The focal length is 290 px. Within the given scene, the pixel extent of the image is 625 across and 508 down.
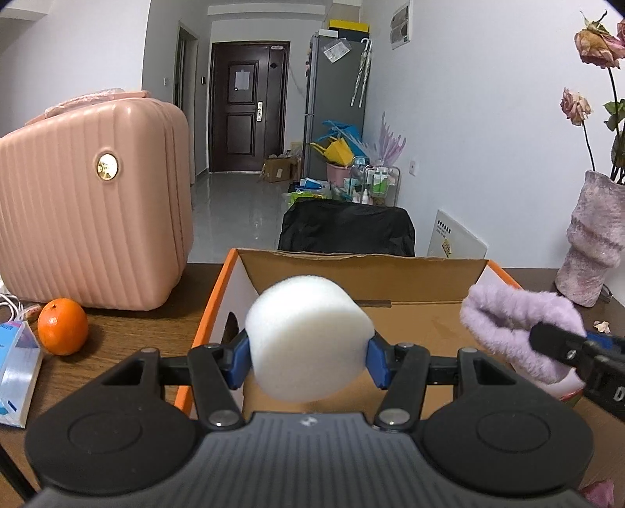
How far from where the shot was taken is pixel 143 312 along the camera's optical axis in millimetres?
306

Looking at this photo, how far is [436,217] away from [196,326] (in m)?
1.35

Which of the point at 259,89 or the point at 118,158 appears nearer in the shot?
the point at 118,158

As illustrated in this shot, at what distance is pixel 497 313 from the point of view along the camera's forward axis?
17.1cm

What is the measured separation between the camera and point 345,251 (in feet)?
3.61

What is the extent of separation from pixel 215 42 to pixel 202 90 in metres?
0.85

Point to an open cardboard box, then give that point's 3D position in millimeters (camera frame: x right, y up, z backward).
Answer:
(363,270), at (61, -10, -333)

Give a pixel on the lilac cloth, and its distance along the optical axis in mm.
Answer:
[516, 332], 157 mm

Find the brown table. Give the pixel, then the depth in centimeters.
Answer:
[129,340], 26.2 centimeters

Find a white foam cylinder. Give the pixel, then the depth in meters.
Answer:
(309, 336), 0.114 meters

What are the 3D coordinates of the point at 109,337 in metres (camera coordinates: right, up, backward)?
(-0.222, -0.085, -0.259)

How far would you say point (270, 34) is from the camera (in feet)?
10.91

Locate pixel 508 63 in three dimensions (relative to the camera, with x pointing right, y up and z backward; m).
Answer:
(0.720, 0.722, -0.690)

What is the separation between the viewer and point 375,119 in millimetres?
2256

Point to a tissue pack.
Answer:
(16, 371)

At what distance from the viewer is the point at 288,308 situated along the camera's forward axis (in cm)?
11.4

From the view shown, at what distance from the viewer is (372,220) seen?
1.06 metres

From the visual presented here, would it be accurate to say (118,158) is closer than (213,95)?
Yes

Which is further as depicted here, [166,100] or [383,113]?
[166,100]

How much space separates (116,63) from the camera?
161.5 centimetres

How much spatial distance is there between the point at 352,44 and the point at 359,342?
2933mm

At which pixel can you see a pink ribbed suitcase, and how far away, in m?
(90, 219), 0.227 m

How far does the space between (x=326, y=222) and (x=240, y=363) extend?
1000mm
